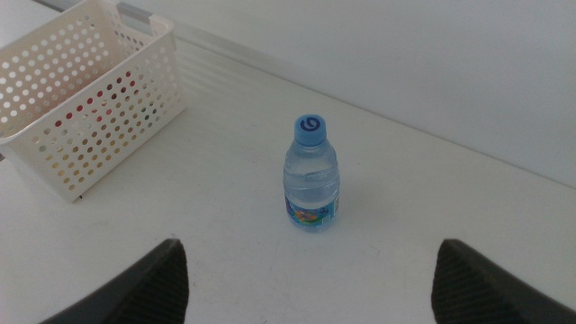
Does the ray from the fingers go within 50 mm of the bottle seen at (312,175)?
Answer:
Nope.
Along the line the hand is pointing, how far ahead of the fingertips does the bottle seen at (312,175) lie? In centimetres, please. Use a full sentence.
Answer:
The remaining forward travel before the fingers are even with the bottle seen at (312,175) is 29.3 cm.
